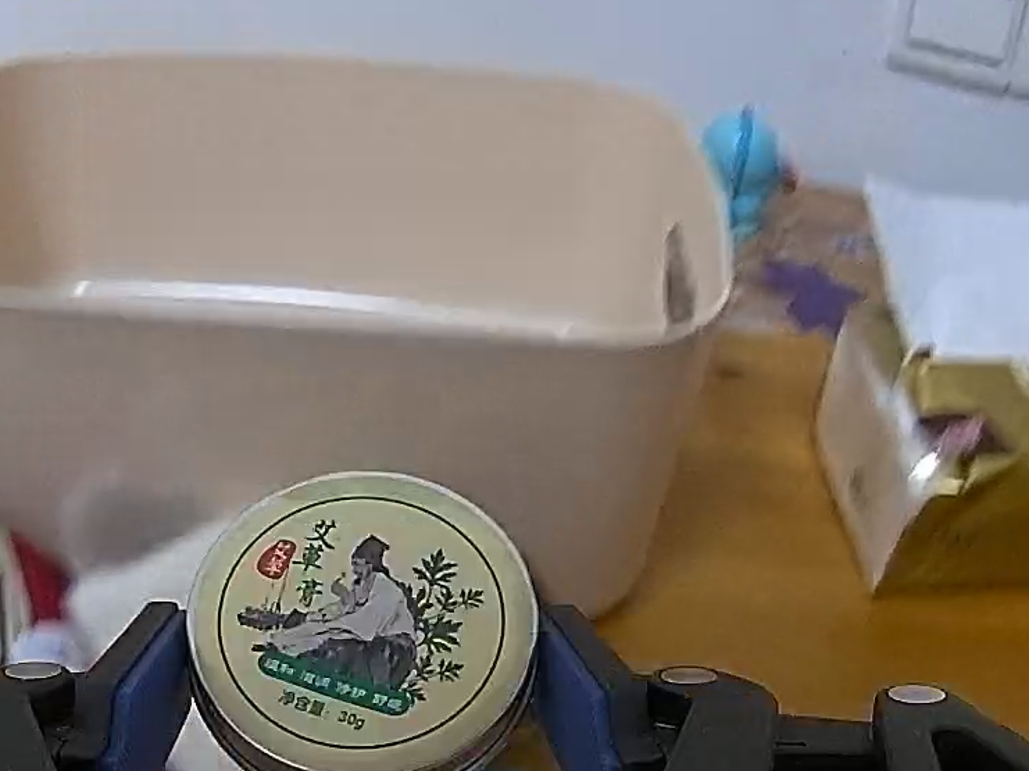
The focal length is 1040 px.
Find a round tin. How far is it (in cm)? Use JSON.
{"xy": [361, 620], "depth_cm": 13.5}
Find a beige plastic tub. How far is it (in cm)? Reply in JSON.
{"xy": [446, 238], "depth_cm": 44.6}
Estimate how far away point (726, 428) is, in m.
0.411
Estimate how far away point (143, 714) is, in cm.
10.9
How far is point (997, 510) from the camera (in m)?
0.305
